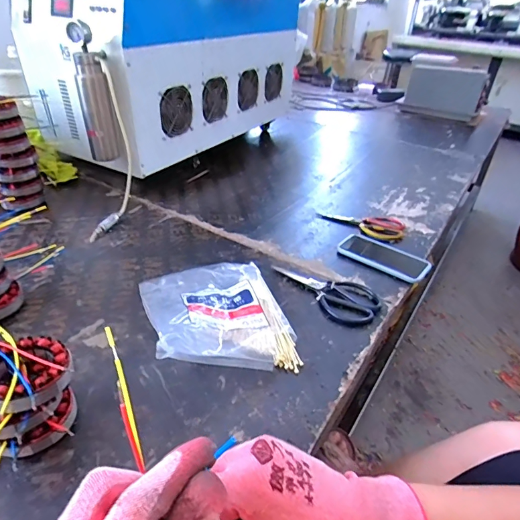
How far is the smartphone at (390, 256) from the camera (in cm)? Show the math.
Edges: (341, 241), (426, 275)
Actual size across the view ~ 17.9 cm
Apparent size = sqrt((426 - 341)**2 + (275 - 241)**2) = 92 px
Focal length ~ 390 px
Depth = focal length * actual size / apparent size = 390 * 17.9 / 92 = 75.9 cm
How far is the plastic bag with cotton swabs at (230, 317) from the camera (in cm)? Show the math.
Edges: (139, 285), (302, 365)
Actual size across the view ~ 27.5 cm
Apparent size = sqrt((302 - 139)**2 + (365 - 285)**2) = 182 px
Depth = focal length * actual size / apparent size = 390 * 27.5 / 182 = 58.9 cm
